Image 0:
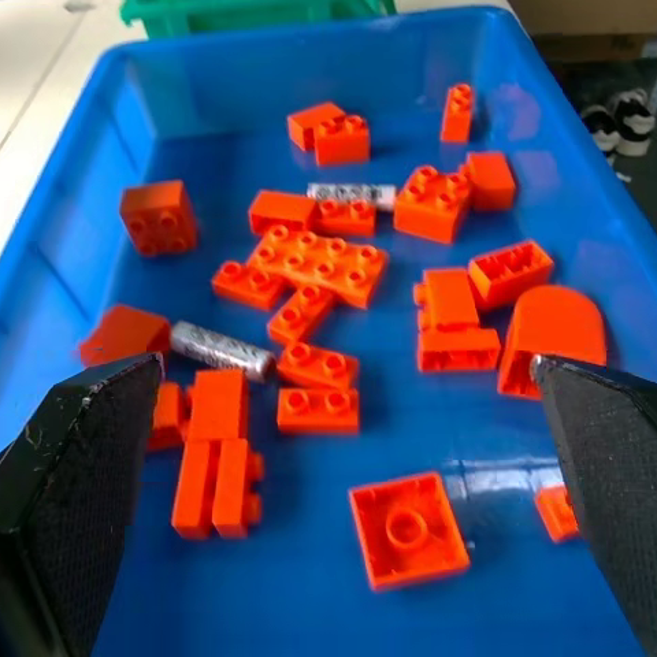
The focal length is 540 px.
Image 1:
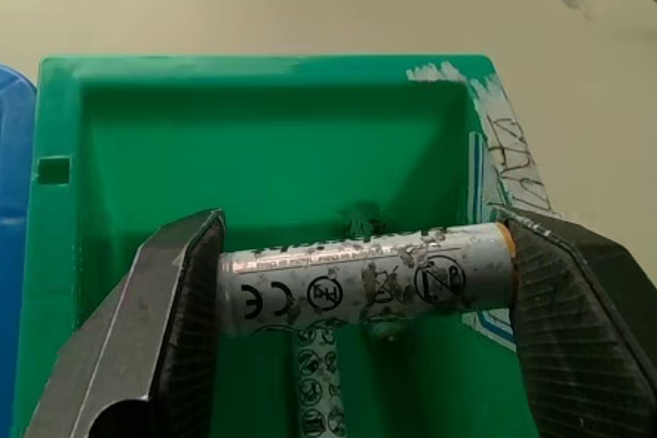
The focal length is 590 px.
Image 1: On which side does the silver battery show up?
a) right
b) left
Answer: a
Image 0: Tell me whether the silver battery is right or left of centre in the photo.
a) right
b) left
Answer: b
